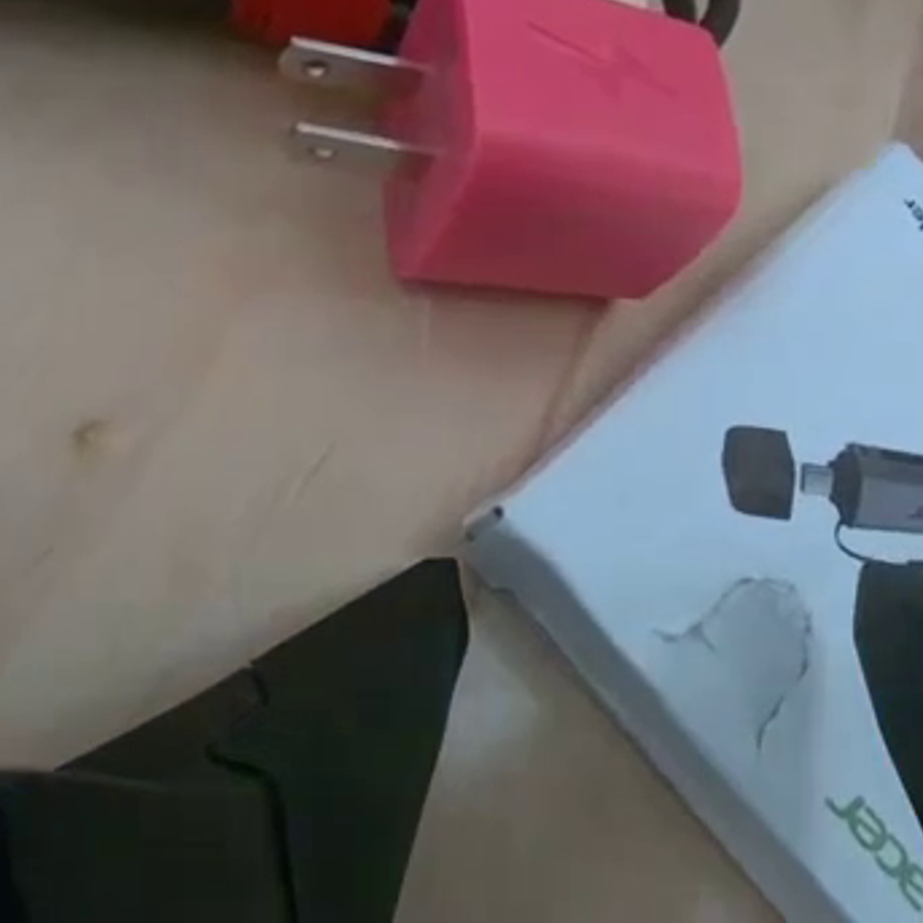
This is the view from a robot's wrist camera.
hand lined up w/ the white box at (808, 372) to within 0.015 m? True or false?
False
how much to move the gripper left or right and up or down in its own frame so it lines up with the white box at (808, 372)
Right: 2.2 cm; up: 2.3 cm
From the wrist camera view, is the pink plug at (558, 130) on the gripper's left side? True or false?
True
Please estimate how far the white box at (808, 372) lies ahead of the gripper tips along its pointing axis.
Roughly 2.1 cm
